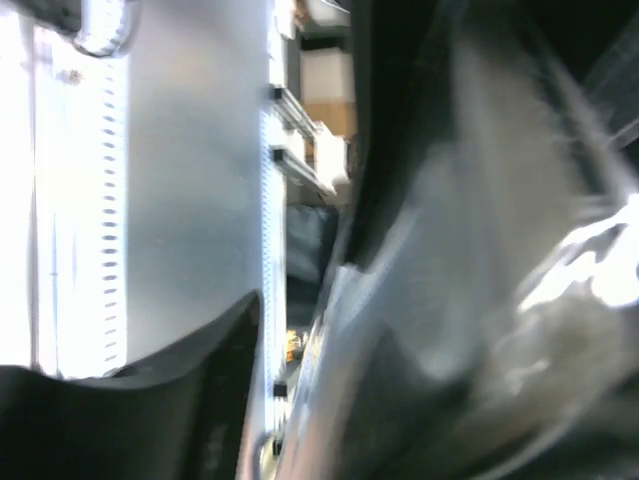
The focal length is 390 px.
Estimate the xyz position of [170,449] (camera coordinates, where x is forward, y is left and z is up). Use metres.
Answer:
(0.067, 0.027, -0.036)

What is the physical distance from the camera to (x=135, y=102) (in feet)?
1.152

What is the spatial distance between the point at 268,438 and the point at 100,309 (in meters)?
0.464

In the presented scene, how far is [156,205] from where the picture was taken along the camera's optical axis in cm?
37.9

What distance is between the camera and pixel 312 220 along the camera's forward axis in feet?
3.554

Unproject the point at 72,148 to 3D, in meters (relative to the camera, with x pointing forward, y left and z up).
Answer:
(0.284, 0.186, 0.068)

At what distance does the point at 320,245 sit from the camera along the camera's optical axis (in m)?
1.058

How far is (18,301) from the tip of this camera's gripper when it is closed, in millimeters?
216

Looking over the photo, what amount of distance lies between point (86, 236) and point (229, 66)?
0.345 m

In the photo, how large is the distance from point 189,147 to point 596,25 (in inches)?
17.31

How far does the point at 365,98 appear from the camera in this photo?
6.1 cm

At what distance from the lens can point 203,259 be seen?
46.7cm

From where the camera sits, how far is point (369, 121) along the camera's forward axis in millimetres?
64

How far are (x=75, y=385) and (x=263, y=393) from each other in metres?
0.657

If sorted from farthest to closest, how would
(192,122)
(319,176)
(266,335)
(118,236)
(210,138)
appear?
(319,176), (266,335), (210,138), (192,122), (118,236)

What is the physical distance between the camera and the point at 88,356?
0.972 feet

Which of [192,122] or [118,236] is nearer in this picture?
[118,236]

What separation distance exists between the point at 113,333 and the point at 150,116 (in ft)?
0.664

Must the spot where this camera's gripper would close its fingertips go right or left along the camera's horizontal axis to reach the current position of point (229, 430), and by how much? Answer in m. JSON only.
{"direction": "left", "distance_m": 0.024}

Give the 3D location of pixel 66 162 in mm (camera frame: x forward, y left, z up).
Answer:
(279, 187, 57)

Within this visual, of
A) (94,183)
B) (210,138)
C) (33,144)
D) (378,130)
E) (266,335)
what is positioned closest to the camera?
(378,130)

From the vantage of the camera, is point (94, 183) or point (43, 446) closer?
point (43, 446)

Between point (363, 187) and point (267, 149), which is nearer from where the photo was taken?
point (363, 187)

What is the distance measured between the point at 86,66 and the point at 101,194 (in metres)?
0.098

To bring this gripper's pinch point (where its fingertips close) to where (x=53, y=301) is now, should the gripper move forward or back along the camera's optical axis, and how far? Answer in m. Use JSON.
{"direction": "forward", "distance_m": 0.119}

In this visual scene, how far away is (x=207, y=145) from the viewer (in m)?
0.478

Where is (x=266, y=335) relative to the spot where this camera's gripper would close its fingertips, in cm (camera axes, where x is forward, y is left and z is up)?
(51.8, 10.0, -14.2)
